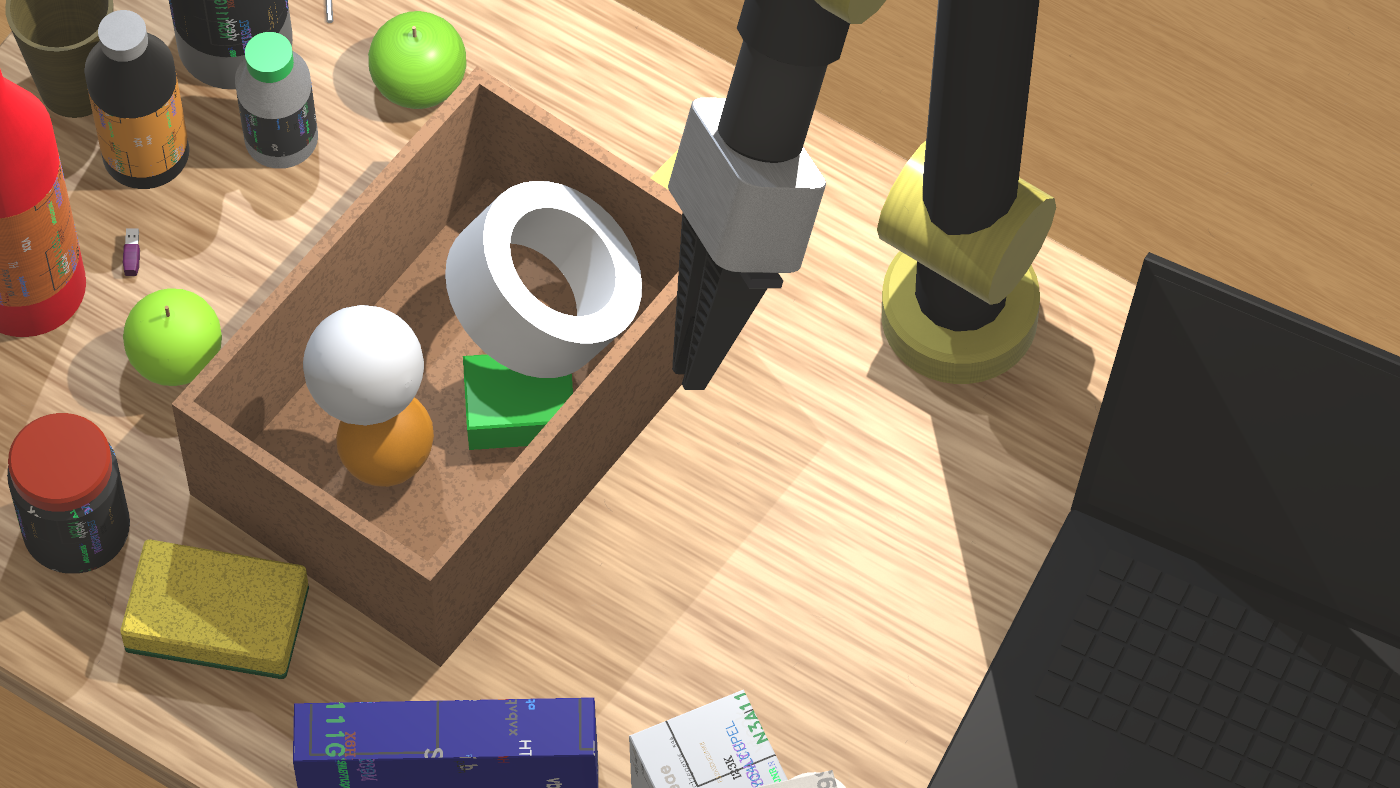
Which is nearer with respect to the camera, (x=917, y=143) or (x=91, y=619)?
(x=91, y=619)

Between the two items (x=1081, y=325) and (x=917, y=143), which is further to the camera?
(x=917, y=143)

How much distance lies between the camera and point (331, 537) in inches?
126.17

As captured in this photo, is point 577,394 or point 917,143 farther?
point 917,143

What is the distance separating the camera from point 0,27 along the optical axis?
4.464m

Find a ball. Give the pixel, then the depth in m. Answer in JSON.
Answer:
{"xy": [363, 365], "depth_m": 3.208}

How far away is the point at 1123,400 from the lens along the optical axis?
10.589ft

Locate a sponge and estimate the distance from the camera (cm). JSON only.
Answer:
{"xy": [215, 609], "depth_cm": 324.5}

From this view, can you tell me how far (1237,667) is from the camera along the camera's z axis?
10.621 ft

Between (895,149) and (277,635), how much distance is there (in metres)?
1.287

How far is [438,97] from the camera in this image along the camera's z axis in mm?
3416

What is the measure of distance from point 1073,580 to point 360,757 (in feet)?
1.521

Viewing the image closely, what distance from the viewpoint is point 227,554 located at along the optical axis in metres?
3.262

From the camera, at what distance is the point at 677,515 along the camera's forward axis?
3304 mm

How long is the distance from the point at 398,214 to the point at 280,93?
0.376 feet

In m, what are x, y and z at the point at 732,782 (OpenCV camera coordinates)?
(0.019, 0.226, 3.082)

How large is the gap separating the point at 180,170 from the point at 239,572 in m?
0.308

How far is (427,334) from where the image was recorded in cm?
336.3

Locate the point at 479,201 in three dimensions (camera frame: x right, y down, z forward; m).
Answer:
(-0.142, -0.124, 3.409)
